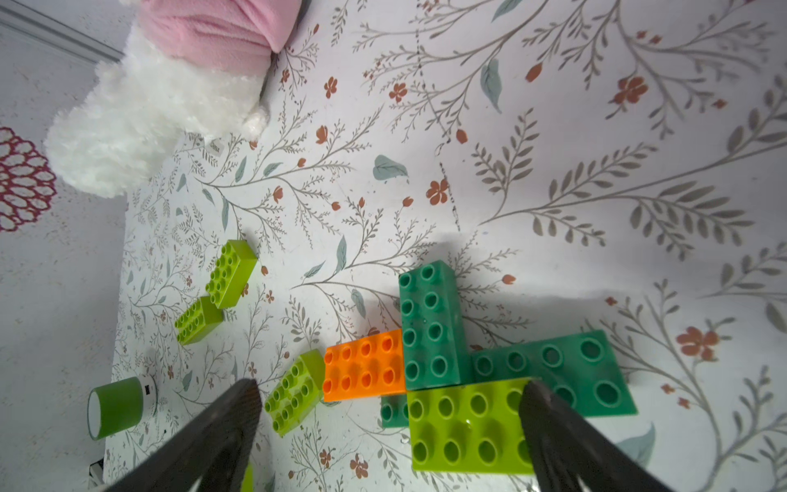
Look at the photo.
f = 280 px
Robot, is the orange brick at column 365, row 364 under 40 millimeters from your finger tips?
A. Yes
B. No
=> B
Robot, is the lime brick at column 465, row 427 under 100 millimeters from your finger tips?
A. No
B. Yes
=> B
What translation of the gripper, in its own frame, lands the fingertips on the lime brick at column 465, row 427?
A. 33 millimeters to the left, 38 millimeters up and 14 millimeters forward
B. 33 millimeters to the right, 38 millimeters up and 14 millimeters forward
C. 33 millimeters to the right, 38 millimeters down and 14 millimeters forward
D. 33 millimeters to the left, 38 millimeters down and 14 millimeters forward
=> C
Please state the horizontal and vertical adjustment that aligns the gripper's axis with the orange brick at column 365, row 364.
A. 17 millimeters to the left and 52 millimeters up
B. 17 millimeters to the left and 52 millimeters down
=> B
